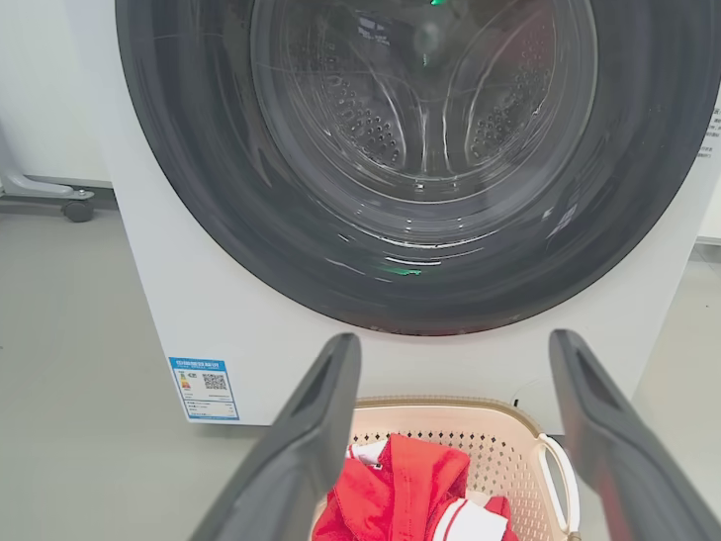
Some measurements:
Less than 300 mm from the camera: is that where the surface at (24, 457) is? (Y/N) N
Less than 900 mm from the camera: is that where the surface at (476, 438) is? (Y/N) Y
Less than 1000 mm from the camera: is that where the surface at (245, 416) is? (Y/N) Y
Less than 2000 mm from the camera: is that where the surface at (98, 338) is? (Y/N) Y
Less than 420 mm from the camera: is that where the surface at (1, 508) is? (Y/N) N
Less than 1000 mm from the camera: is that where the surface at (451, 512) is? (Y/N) Y
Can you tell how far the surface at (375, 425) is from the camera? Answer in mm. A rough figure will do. 531 mm
